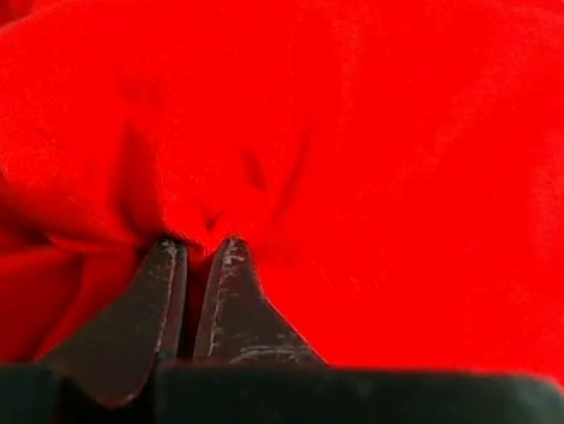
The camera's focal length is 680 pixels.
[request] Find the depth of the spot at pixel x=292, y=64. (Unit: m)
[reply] 0.164 m
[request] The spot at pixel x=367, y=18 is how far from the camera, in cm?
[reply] 18.1 cm
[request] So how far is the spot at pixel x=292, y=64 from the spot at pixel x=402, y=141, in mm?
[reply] 38 mm
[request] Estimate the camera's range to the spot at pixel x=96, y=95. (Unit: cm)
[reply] 13.9 cm
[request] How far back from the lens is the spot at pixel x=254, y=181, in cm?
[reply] 15.3 cm
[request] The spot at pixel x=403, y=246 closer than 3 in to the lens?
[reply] Nope
